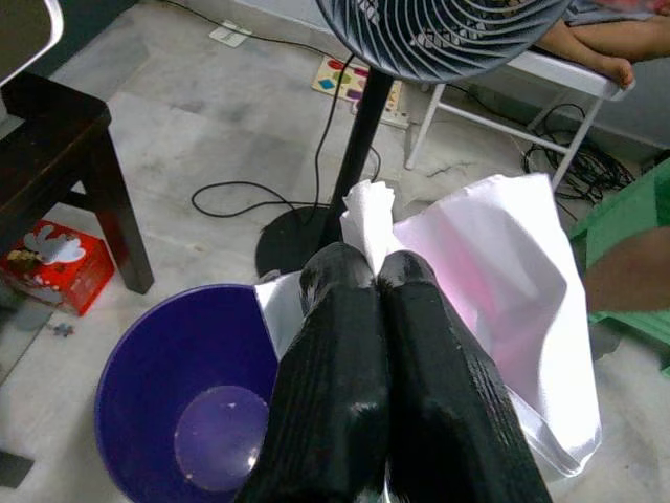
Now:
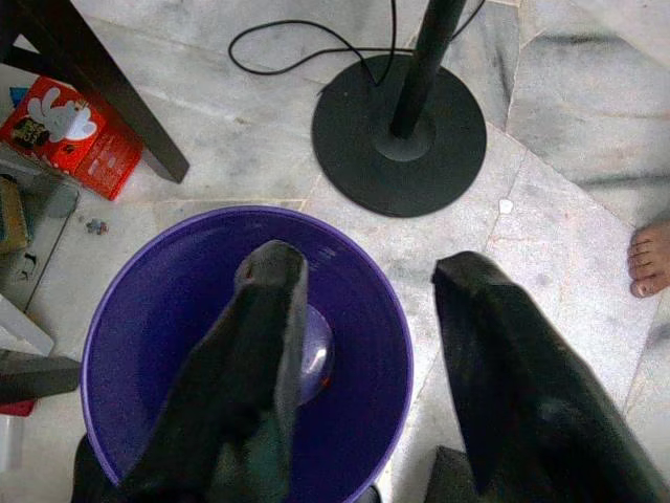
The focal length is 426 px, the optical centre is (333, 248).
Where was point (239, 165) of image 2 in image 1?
[196, 280]
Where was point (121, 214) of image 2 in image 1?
[89, 319]
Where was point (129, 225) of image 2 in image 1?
[94, 329]
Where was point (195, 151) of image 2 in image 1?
[159, 270]
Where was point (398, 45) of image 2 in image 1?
[320, 201]
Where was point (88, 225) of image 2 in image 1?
[56, 329]
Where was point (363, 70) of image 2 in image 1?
[295, 216]
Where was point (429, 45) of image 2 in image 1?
[340, 196]
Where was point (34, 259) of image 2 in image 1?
out of view
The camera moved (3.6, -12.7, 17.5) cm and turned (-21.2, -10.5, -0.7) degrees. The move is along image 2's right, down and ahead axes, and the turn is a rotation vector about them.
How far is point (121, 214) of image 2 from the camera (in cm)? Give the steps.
In image 1: (89, 319)
Lens distortion: small
Corrected for the turn = (89, 319) rotated by (21.2, 10.5, 0.7) degrees = (183, 157)
Disparity in x = 183 − 121 = 62 px
Pixels from centre = 183 − 333 = -150 px
Depth = (focal length × move right − pixels from centre × move ahead) ÷ disparity = (426 × 3.6 − (-150) × 17.5) ÷ 62 = (1533.6 − (-2625)) ÷ 62 = 4158.6 ÷ 62 = 67.1 cm
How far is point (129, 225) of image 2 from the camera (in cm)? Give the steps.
In image 1: (94, 329)
Lens distortion: small
Corrected for the turn = (94, 329) rotated by (21.2, 10.5, 0.7) degrees = (189, 167)
Disparity in x = 189 − 129 = 60 px
Pixels from centre = 189 − 333 = -144 px
Depth = (focal length × move right − pixels from centre × move ahead) ÷ disparity = (426 × 3.6 − (-144) × 17.5) ÷ 60 = (1533.6 − (-2520)) ÷ 60 = 4053.6 ÷ 60 = 67.6 cm
